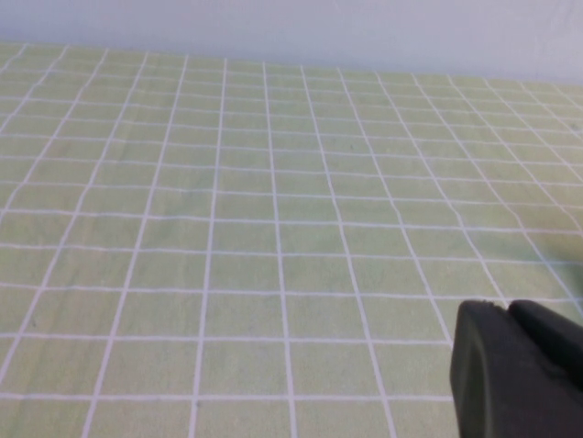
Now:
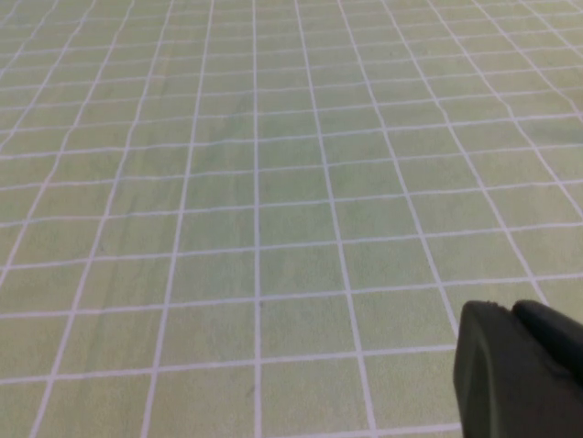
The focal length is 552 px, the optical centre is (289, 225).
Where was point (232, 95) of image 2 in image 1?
[193, 169]
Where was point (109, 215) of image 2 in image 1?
[47, 286]
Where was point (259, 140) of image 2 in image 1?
[216, 220]
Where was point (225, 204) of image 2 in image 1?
[172, 285]
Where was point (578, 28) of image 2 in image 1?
[527, 144]
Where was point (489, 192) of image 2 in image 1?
[436, 301]
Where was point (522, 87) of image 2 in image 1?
[472, 197]
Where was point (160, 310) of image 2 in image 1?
[88, 402]
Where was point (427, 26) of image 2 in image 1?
[387, 124]
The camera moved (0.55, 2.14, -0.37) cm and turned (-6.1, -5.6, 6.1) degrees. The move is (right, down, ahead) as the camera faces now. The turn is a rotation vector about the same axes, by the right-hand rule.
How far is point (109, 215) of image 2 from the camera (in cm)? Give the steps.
Match in image 1: (47, 286)
Lens distortion: small
Without the rotation = (47, 286) rotated by (6.1, 5.6, -6.1) degrees = (115, 247)
Shift in y = 247 - 215 = 32 px
Pixels from centre = 247 - 225 = 22 px
Depth = (focal length · move down - pixels from centre · move ahead) / shift = (552 · 2.14 - 22 · (-0.37)) / 32 = (1181.28 - (-8.14)) / 32 = 1189.42 / 32 = 37.2 cm
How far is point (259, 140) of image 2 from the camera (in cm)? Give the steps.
Match in image 1: (216, 220)
Lens distortion: small
Without the rotation = (216, 220) rotated by (6.1, 5.6, -6.1) degrees = (267, 166)
Shift in y = 166 - 140 = 26 px
Pixels from centre = 166 - 225 = -59 px
Depth = (focal length · move down - pixels from centre · move ahead) / shift = (552 · 2.14 - (-59) · (-0.37)) / 26 = (1181.28 - 21.83) / 26 = 1159.45 / 26 = 44.6 cm
